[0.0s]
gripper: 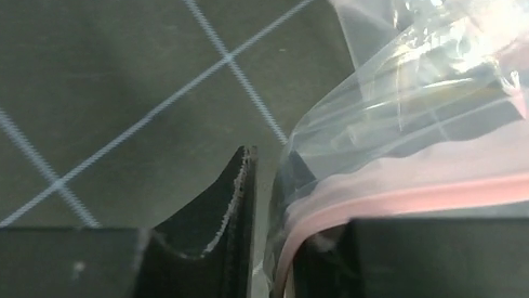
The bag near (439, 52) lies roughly 18.4 centimetres from the fingertips.
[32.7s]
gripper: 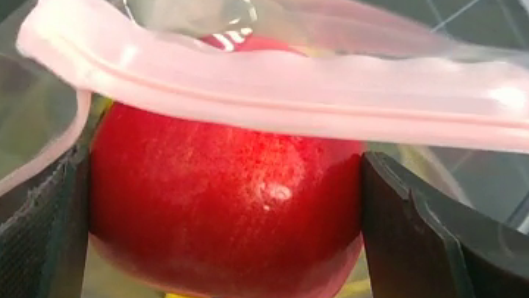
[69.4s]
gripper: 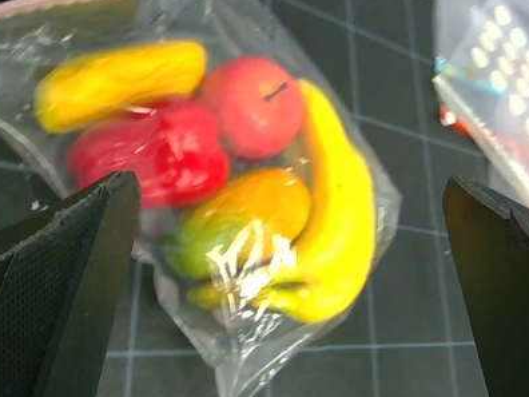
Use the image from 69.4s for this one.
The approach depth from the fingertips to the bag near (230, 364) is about 1.0 centimetres.
